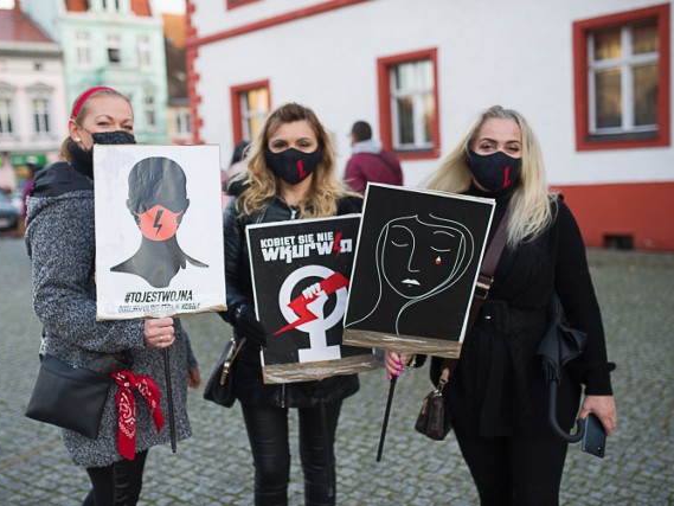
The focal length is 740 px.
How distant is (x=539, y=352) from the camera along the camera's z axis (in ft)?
8.03

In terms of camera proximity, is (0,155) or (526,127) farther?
(0,155)

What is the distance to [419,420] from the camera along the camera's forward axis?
2.66 metres

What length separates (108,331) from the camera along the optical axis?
2.29 metres

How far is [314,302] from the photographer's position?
9.14 feet

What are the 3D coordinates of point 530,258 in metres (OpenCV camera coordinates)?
(0.65, 0.02, 2.49)

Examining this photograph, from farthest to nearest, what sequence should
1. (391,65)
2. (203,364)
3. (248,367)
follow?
1. (391,65)
2. (203,364)
3. (248,367)

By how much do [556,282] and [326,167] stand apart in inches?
40.9

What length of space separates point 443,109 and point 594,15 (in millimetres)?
3056

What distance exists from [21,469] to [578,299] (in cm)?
336

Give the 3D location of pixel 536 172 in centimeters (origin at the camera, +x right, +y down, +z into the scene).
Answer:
(69, -28, 259)

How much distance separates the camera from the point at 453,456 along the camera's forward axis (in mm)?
4196

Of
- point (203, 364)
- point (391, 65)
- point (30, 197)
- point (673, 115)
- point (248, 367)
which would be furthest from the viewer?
point (391, 65)

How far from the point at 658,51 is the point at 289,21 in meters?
7.60

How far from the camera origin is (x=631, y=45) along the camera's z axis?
1102cm

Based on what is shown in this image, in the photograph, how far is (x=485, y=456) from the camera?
8.71ft

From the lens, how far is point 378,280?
2519mm

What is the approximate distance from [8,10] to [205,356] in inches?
1728

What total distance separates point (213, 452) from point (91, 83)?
4197 centimetres

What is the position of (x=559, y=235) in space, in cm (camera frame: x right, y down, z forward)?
(76, -6, 253)

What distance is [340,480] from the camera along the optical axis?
3992 millimetres

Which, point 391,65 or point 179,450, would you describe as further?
point 391,65

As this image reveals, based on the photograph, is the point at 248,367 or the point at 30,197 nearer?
the point at 30,197
